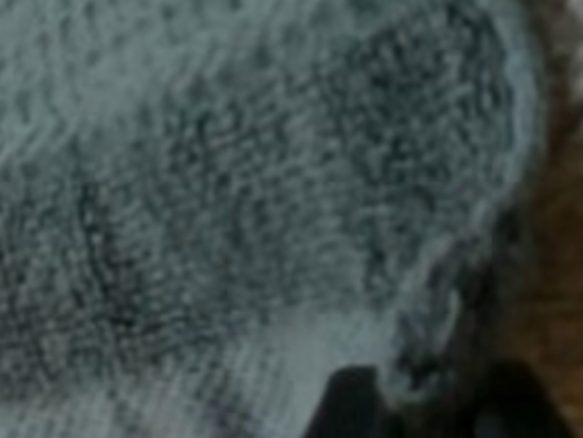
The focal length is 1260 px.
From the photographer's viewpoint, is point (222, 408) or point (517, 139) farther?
point (222, 408)

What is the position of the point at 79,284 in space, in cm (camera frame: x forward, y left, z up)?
(15.3, 2.5, -0.8)

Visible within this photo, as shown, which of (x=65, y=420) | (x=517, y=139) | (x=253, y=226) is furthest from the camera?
(x=65, y=420)

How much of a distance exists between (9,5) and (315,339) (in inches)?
2.08

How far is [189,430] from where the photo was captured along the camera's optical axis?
0.498ft

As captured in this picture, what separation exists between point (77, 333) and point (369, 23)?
0.065m

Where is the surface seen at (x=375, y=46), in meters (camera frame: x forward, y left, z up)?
(0.112, -0.007, 0.015)

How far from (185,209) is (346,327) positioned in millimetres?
23

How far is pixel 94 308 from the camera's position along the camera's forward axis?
153 mm

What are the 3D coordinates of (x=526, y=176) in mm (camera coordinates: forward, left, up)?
(107, -20, 4)

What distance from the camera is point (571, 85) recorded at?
0.359ft

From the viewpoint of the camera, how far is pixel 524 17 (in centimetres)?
10.3

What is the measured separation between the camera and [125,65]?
0.135 m

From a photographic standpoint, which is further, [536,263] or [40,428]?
[40,428]

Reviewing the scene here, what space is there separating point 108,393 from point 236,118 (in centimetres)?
4.8

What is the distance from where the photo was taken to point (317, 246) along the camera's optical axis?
126 millimetres

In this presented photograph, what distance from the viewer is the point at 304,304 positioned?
0.130 meters

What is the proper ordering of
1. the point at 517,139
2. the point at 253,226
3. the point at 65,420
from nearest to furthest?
the point at 517,139
the point at 253,226
the point at 65,420

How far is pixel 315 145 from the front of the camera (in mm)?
121

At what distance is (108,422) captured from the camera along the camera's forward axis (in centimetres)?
16.1
